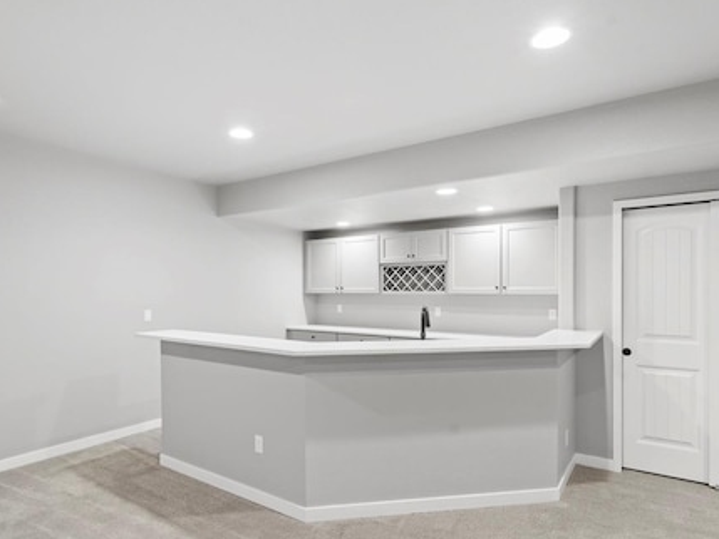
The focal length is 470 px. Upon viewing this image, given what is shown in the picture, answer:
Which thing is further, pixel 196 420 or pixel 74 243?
pixel 74 243

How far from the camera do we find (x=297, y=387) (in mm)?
2773

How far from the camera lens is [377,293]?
619 centimetres

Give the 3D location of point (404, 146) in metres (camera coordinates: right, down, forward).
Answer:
(0.36, -1.00, 3.92)

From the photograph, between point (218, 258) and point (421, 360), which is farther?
point (218, 258)

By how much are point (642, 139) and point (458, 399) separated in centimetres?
193

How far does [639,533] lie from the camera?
2638 mm

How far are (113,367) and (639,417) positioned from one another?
14.7 ft

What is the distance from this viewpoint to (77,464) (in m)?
3.57

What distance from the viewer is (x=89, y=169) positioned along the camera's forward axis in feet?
13.6

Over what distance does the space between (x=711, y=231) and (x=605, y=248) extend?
0.66m

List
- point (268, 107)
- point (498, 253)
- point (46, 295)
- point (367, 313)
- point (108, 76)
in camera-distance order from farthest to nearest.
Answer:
point (367, 313) > point (498, 253) > point (46, 295) > point (268, 107) > point (108, 76)

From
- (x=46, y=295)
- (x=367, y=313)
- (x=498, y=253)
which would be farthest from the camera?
(x=367, y=313)

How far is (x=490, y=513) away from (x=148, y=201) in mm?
4024

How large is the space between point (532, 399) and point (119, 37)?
3.08 meters

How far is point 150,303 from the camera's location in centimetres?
458

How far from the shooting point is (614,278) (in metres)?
3.70

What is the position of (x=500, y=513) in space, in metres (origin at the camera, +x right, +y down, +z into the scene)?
(0.86, 1.50, 2.83)

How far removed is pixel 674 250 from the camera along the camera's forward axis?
3.55 meters

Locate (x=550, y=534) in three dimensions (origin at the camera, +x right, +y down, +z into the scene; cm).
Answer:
(106, 149, 259)

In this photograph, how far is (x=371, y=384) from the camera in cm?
283

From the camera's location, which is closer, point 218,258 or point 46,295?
point 46,295

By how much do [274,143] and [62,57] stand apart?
1.62 m
